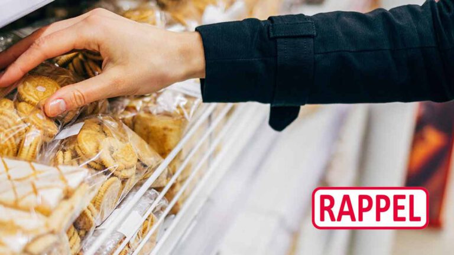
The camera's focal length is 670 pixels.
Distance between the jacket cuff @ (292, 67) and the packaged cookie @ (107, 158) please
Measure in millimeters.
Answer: 309 millimeters
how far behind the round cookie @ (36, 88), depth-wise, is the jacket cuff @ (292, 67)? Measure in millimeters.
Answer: 153 millimeters
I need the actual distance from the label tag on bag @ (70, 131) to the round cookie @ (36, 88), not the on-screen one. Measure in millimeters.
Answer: 64 millimeters
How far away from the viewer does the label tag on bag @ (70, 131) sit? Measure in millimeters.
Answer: 809 millimeters
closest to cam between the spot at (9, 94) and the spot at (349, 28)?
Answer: the spot at (9, 94)
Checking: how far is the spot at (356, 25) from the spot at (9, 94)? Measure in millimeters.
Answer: 497 millimeters
